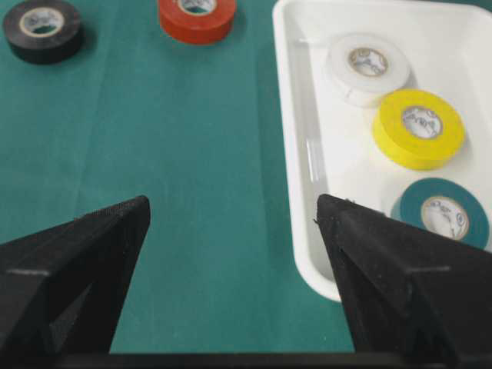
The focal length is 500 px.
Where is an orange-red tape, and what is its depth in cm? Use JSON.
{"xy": [197, 17], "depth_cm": 44.5}
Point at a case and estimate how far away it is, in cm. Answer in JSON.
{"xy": [287, 153], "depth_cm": 37.2}
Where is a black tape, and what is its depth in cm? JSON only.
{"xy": [42, 30], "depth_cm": 42.8}
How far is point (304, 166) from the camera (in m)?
0.382
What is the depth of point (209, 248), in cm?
35.8
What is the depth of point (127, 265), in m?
0.136
